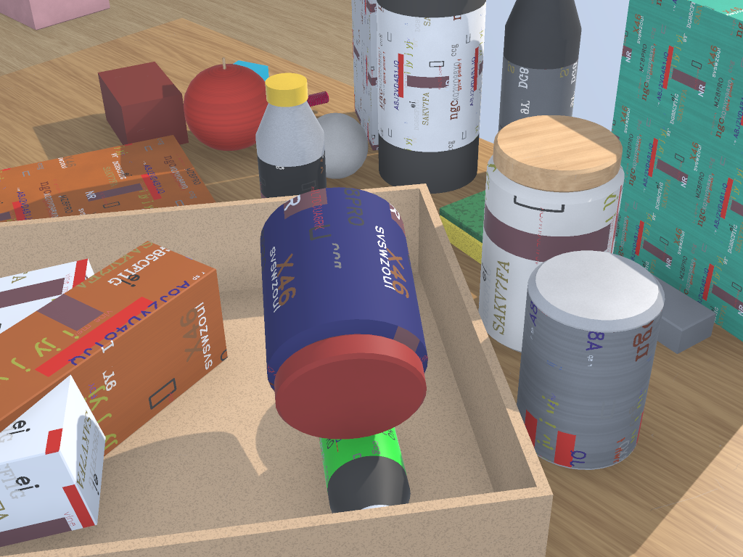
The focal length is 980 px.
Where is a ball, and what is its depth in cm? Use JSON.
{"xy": [343, 144], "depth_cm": 82.6}
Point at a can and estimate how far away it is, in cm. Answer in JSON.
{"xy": [588, 357], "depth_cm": 52.0}
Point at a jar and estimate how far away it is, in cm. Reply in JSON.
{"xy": [543, 209], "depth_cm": 58.8}
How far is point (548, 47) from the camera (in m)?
0.76
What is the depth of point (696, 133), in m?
0.64
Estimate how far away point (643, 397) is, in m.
0.56
